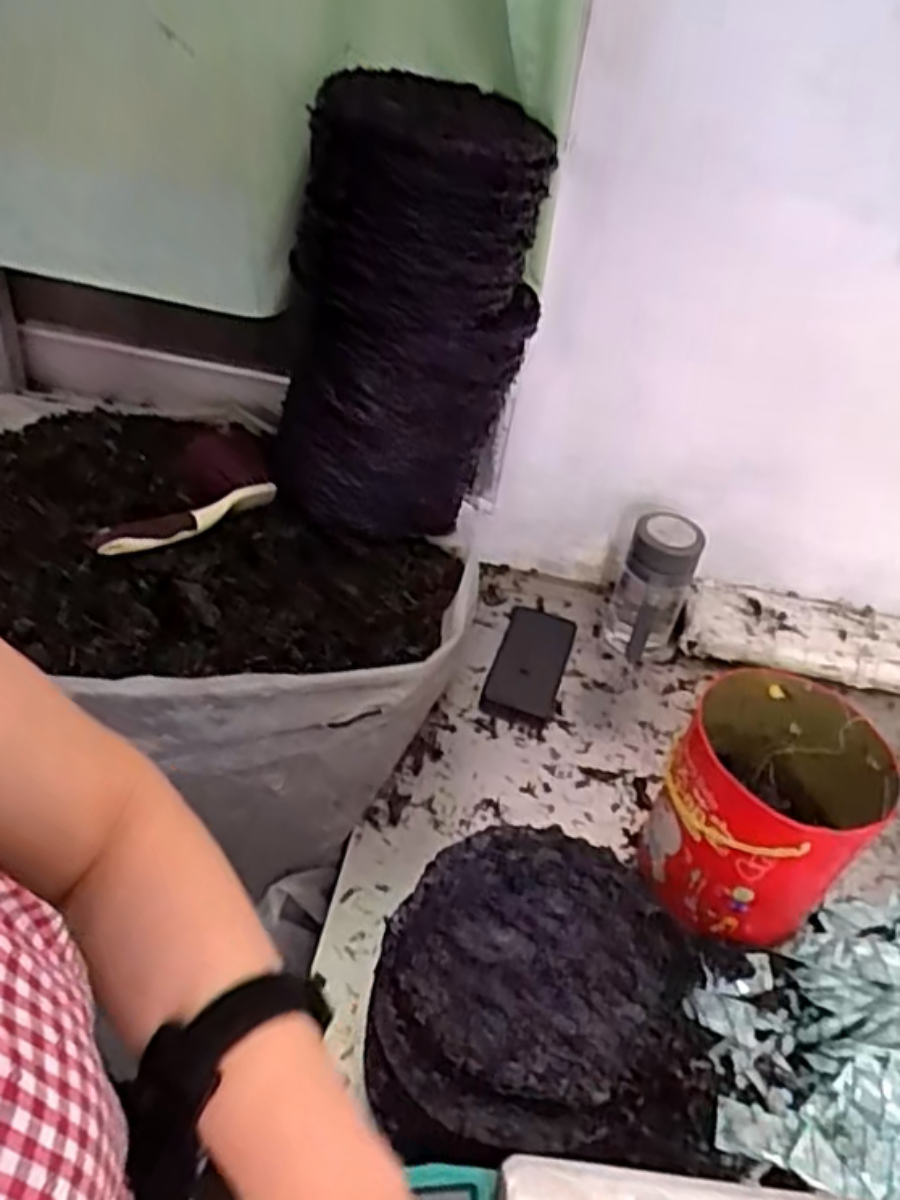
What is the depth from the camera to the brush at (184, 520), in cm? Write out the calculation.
Edges: (95, 551), (276, 493)
Actual size across the view ≈ 18.2 cm
Apparent size = sqrt((276 - 95)^2 + (551 - 493)^2) = 190 px
Focal length ≈ 910 px
Distance = focal length * actual size / apparent size = 910 * 18.2 / 190 = 87.2 cm
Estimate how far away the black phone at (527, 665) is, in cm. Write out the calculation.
Edges: (542, 610), (512, 720)
Actual size across the view ≈ 12.9 cm
Apparent size = sqrt((542 - 512)^2 + (720 - 610)^2) = 114 px
Distance = focal length * actual size / apparent size = 910 * 12.9 / 114 = 103.0 cm
